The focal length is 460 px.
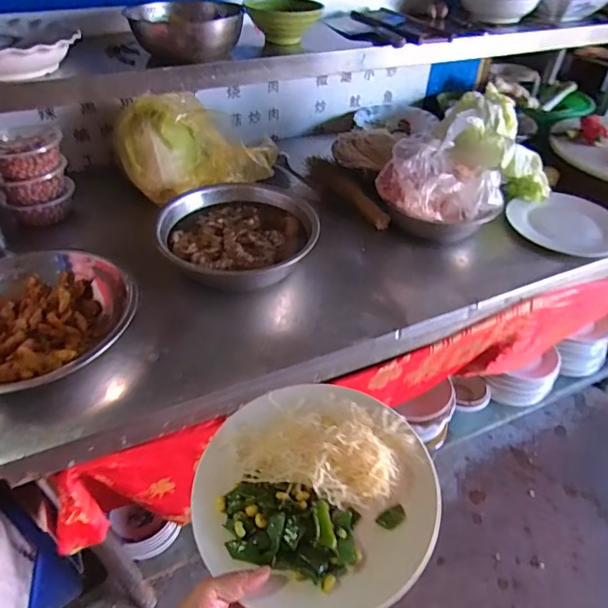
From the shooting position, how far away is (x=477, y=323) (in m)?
0.911

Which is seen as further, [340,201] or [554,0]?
[554,0]

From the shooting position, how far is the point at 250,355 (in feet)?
2.487

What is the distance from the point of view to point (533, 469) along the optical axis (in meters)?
1.541

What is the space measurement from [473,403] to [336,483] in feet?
3.526

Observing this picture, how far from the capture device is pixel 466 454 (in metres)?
1.561

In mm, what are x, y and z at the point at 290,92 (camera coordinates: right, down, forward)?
(-39, -612, 1352)

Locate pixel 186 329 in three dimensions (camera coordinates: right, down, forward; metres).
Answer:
(-0.201, 0.044, 0.791)

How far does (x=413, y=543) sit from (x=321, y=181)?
0.890 m

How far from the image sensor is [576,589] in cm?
125.4

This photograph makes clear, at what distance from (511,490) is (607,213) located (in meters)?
0.899

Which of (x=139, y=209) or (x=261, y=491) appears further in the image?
(x=139, y=209)

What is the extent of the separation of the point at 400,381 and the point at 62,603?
1.020m

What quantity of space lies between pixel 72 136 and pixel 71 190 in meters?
0.245

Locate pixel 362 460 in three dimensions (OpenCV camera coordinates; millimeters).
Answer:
(60, 159, 473)

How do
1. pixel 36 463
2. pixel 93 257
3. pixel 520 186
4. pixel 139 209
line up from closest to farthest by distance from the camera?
1. pixel 36 463
2. pixel 93 257
3. pixel 520 186
4. pixel 139 209

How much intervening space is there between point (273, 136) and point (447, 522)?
127.9 cm

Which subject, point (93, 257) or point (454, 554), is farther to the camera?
point (454, 554)

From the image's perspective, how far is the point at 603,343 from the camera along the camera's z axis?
1607mm

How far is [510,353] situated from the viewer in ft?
3.759

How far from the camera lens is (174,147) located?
102.8 centimetres

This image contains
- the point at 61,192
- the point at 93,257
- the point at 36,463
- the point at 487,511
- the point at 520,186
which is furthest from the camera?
the point at 487,511

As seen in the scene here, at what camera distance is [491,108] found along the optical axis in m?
1.069
